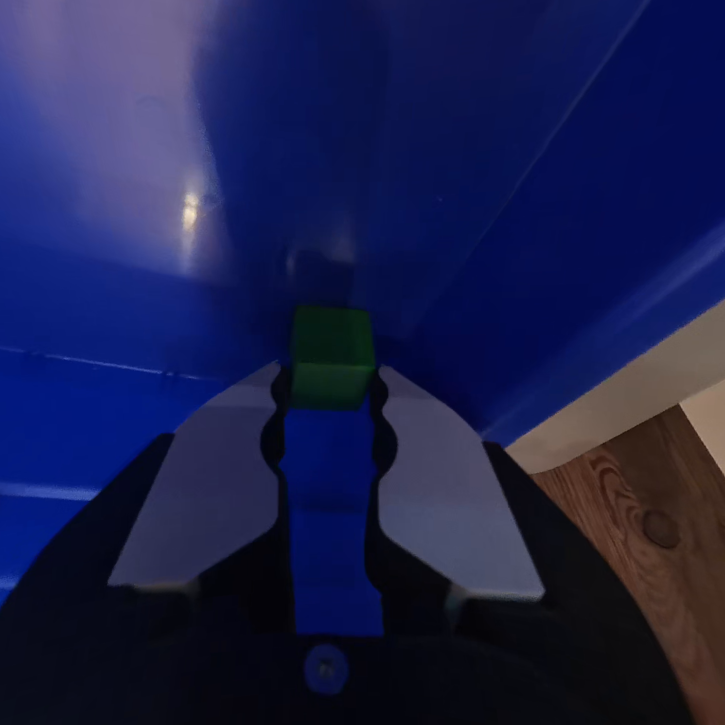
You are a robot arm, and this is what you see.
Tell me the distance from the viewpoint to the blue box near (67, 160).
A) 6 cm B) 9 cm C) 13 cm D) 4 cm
B) 9 cm
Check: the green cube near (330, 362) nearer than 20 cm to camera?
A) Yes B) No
A) Yes
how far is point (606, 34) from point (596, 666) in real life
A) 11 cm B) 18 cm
A) 11 cm
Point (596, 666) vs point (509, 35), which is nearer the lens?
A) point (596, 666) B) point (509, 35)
A) point (596, 666)
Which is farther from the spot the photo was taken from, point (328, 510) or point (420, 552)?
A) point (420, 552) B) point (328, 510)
B) point (328, 510)
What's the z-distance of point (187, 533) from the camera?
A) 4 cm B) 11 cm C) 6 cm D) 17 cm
C) 6 cm
